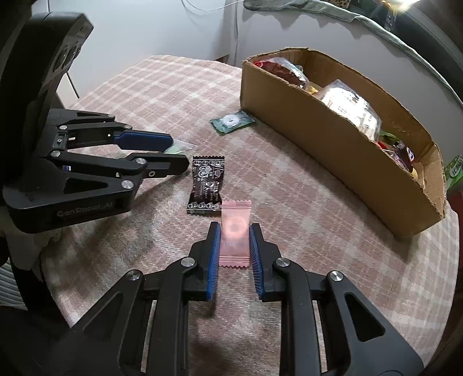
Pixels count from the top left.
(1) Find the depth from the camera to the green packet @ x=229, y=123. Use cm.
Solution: Around 18.5 centimeters
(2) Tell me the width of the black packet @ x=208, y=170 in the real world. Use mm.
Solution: Around 23 millimeters
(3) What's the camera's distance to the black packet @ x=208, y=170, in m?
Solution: Around 0.148 meters
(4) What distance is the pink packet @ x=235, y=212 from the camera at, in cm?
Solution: Around 13.5 centimeters
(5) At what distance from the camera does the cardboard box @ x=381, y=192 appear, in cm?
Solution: Around 11.5 centimeters
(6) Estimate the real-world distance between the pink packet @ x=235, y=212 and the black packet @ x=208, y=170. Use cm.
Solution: Around 4.2 centimeters
